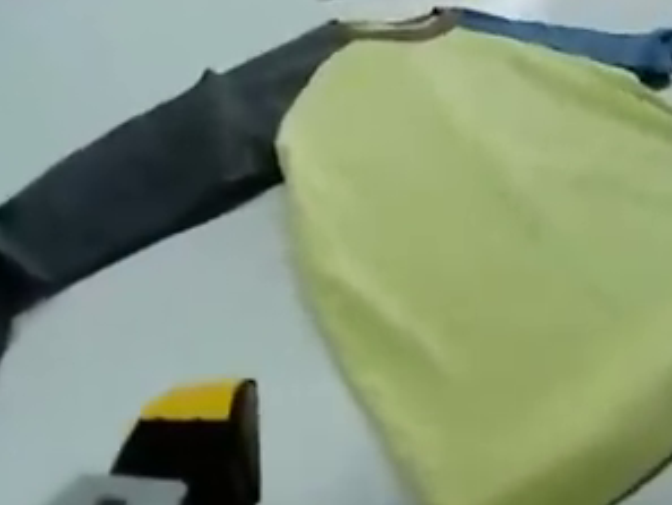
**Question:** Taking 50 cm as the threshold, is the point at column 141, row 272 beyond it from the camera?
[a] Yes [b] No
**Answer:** b

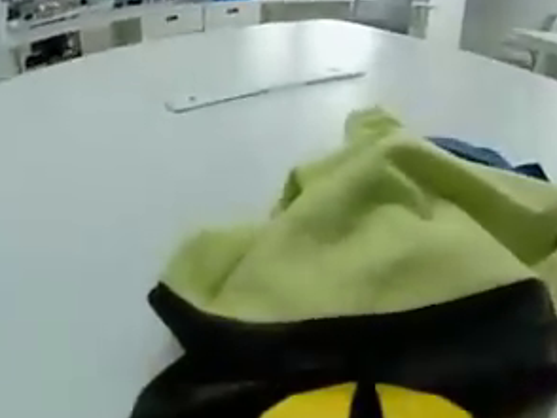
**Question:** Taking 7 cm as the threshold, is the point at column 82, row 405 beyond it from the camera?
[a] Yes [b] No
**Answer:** a

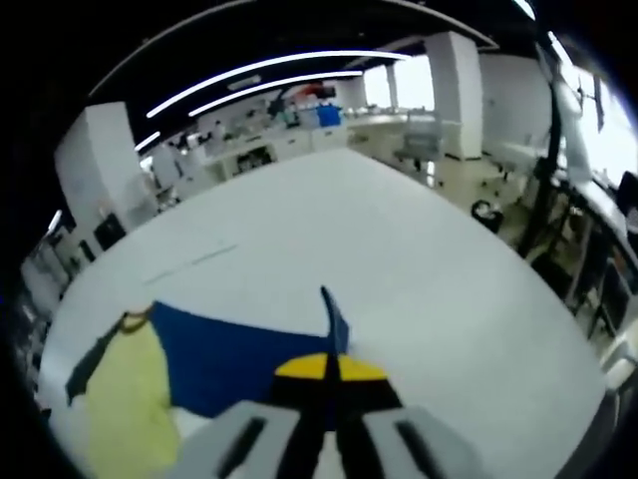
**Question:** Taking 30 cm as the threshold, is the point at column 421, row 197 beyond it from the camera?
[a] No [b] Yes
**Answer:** b

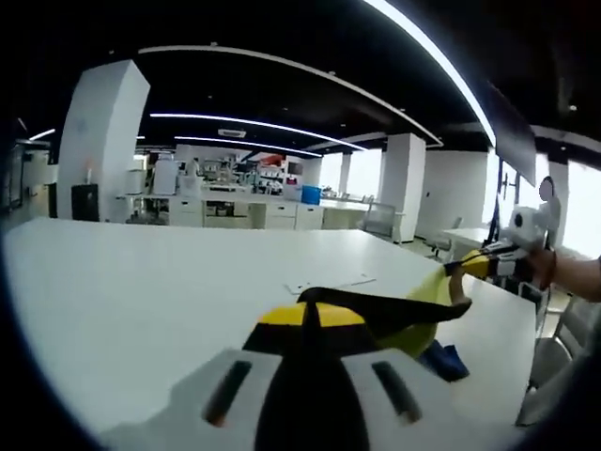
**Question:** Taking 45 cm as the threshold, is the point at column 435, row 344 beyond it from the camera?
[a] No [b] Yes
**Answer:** a

